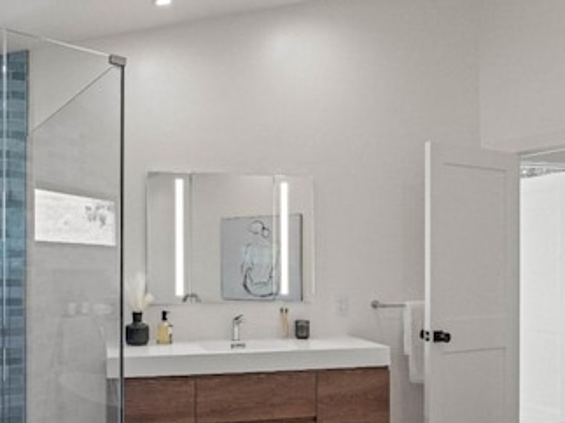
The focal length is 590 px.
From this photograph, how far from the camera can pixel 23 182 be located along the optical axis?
2.39 metres

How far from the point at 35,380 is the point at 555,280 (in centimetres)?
360

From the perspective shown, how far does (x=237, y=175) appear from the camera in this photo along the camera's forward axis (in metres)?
3.67

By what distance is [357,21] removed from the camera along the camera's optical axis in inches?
158

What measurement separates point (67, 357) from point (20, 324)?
360 mm

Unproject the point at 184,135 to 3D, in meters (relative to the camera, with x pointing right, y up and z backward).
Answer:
(-0.60, 0.46, -3.57)

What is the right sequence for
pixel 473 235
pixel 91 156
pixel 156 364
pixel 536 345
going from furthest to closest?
1. pixel 536 345
2. pixel 473 235
3. pixel 156 364
4. pixel 91 156

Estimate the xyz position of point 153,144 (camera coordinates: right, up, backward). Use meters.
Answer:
(-0.78, 0.40, -3.49)

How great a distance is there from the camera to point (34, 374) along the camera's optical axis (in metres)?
2.31

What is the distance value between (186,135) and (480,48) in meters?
2.06

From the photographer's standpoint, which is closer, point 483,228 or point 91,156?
point 91,156

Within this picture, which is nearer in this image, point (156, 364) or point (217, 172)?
point (156, 364)

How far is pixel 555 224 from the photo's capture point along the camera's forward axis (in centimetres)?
446

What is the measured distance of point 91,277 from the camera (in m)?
2.16

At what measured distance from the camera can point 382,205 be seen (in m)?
3.96

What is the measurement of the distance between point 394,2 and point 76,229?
278cm

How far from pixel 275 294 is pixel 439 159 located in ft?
4.00

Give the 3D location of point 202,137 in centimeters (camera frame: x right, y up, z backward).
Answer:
(-50, 45, -361)

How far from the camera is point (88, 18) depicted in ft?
10.1

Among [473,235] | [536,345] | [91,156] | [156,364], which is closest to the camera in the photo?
[91,156]

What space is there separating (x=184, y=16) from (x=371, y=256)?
1.87m

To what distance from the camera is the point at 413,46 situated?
4.11 meters

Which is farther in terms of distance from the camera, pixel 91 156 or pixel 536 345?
pixel 536 345
